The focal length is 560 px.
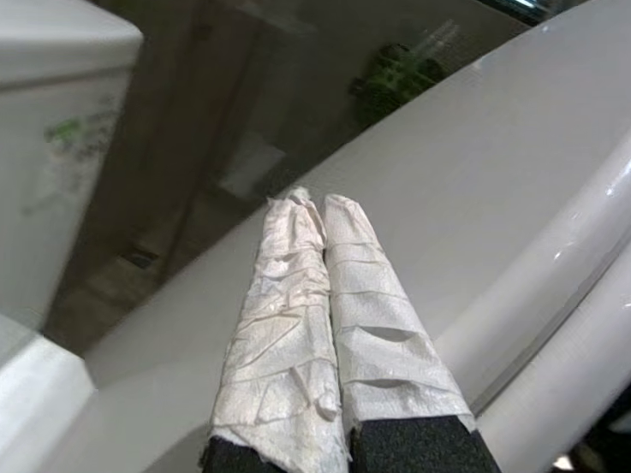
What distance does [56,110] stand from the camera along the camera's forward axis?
0.342 meters

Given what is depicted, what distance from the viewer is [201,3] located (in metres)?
1.016

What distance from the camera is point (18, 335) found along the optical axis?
0.459 meters

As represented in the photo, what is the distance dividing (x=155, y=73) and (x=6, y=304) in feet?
2.229

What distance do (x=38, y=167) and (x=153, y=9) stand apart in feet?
2.061

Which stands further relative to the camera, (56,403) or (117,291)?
(117,291)

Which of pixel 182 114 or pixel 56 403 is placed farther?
pixel 182 114

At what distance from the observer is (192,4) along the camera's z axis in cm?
100.3

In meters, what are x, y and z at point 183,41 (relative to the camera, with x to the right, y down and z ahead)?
(-0.249, -0.369, 1.033)

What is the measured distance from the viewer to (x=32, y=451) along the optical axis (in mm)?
370

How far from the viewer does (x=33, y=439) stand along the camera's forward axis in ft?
1.256

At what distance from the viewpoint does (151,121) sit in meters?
1.066

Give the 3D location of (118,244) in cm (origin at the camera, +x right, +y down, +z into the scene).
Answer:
(-44.3, 1.6, 122.0)

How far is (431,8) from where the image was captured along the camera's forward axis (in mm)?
1393

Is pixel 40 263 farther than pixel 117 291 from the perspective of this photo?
No

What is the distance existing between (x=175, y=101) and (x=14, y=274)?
0.783 metres

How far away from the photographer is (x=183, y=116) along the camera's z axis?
112.9 cm

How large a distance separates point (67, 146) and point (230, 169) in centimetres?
64.0

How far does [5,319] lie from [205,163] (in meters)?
0.670

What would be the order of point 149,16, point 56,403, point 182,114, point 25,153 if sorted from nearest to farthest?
point 25,153 → point 56,403 → point 149,16 → point 182,114

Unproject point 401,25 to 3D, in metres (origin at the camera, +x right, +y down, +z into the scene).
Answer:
(0.212, -0.527, 1.408)

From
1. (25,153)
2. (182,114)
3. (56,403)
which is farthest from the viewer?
(182,114)

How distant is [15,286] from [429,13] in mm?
1257
